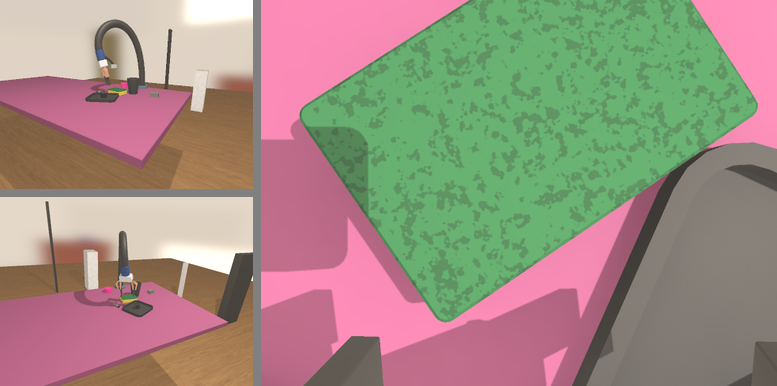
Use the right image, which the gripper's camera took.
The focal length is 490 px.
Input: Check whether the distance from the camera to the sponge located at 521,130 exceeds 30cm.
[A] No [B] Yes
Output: [A]
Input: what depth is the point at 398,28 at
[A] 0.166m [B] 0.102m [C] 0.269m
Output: [A]
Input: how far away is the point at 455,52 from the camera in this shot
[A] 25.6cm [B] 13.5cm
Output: [B]
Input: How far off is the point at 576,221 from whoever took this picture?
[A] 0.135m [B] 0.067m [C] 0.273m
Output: [A]
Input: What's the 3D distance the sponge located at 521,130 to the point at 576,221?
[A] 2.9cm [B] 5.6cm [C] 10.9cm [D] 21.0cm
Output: [A]
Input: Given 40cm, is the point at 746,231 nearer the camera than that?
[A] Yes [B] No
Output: [A]
